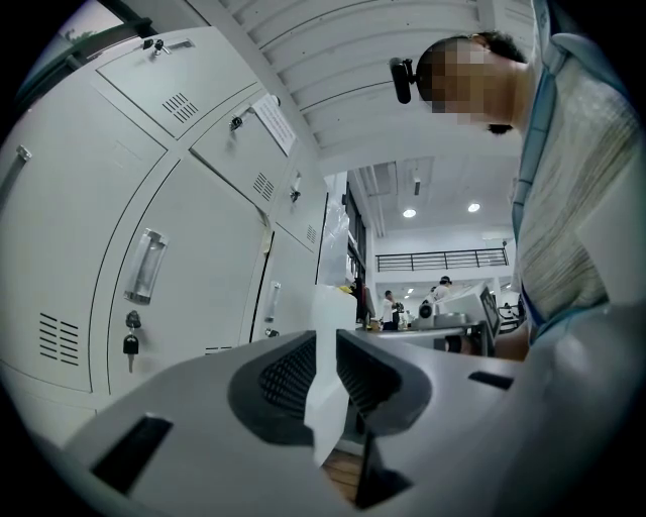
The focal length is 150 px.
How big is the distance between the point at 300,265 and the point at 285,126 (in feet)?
1.779

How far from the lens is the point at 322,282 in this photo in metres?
0.725

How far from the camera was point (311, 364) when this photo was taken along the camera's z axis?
0.323ft

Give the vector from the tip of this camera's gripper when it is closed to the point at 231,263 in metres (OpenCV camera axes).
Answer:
(-0.209, -0.043, 0.192)

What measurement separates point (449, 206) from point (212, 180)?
6109mm

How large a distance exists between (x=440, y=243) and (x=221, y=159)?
6317 mm

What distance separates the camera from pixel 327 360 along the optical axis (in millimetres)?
638

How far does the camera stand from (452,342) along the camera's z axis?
11.0 cm

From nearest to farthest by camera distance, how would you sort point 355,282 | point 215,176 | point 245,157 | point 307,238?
point 215,176
point 245,157
point 307,238
point 355,282

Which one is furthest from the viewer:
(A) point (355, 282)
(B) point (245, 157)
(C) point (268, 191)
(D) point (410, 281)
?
(D) point (410, 281)

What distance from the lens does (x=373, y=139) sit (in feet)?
4.181

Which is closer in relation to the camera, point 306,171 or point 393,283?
point 306,171

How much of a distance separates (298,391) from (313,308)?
562 millimetres

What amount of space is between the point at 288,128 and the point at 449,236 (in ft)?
20.802

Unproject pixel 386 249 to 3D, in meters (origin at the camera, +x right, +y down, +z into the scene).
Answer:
(2.259, -0.309, 5.301)

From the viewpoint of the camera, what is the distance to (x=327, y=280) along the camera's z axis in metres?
0.786

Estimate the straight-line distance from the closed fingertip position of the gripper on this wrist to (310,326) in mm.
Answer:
526

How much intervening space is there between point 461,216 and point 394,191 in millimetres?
2819

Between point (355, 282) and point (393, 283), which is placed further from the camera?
point (393, 283)

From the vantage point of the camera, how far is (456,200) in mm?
3827

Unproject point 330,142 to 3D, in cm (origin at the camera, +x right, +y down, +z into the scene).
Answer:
(7.3, -128.5, 145.2)

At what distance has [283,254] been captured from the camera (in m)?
0.464

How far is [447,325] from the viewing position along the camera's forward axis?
0.441ft

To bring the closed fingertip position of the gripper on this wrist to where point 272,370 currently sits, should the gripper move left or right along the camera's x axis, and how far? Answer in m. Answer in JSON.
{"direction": "left", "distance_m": 0.033}

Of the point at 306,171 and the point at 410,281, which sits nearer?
the point at 306,171

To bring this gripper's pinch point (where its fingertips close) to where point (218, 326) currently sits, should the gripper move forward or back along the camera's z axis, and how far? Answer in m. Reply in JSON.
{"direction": "forward", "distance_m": 0.148}

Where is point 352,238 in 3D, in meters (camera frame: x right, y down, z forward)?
(0.749, -0.511, 3.895)
